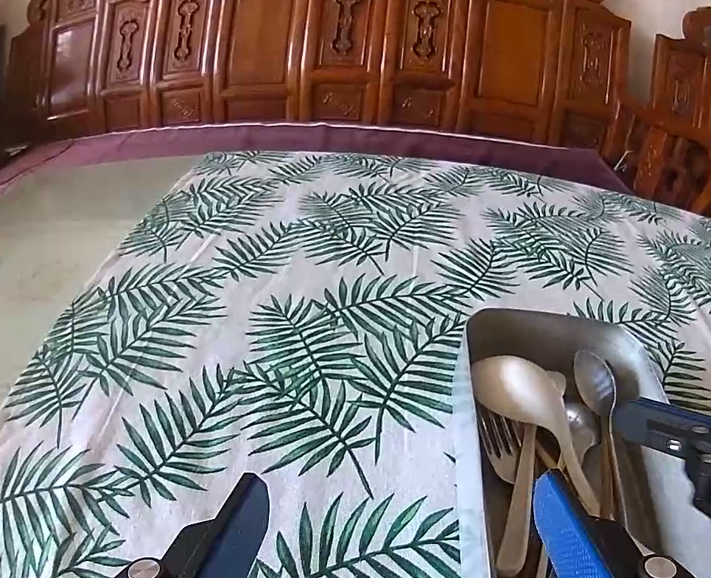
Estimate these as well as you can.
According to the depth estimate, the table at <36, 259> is 43 centimetres from the camera.
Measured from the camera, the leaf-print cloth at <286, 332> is 32 centimetres away.
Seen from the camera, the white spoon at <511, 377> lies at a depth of 23 centimetres.
